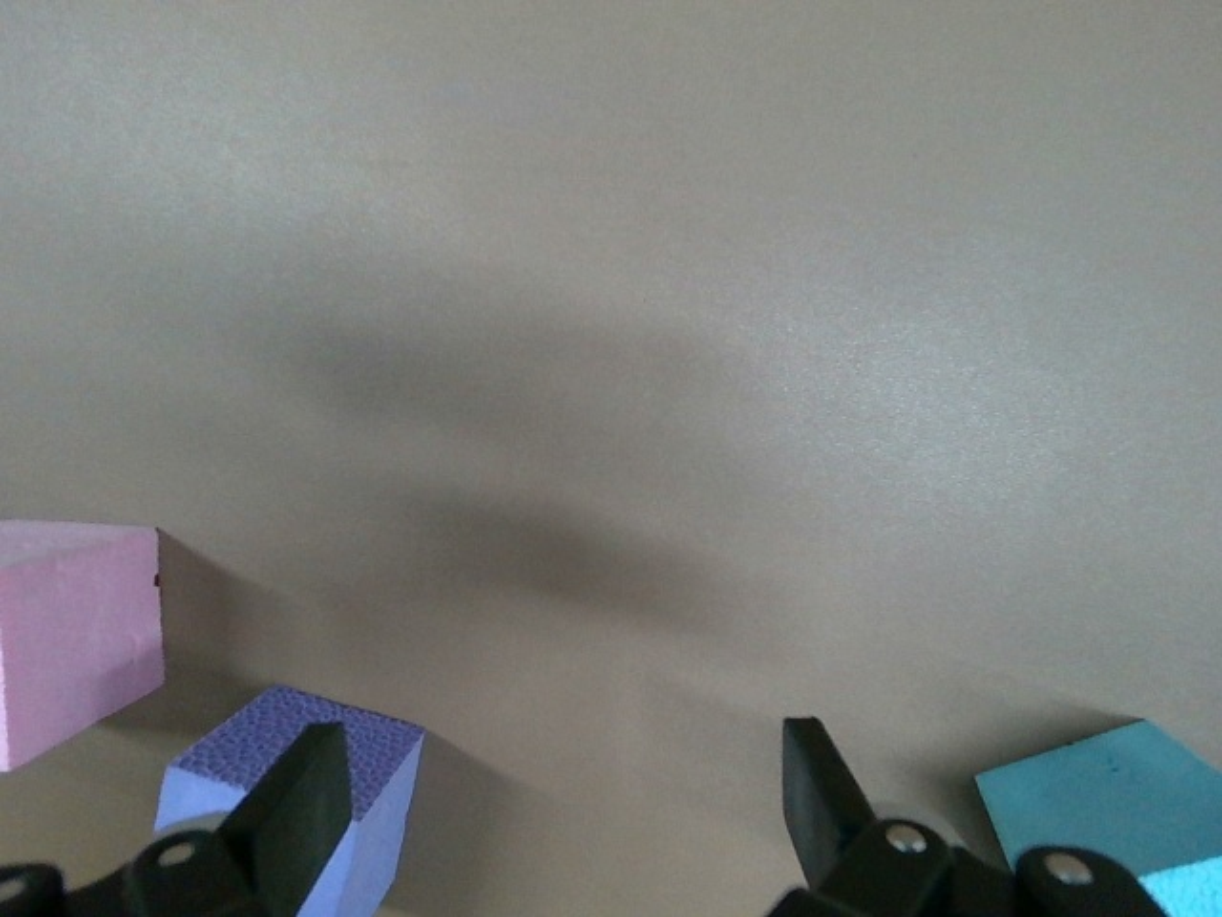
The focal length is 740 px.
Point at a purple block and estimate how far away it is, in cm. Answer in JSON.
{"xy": [83, 658], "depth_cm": 23.4}
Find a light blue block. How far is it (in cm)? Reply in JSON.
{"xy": [1127, 793], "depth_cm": 21.5}
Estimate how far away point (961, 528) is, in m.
0.239
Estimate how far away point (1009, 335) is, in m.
0.231
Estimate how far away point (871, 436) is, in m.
0.238
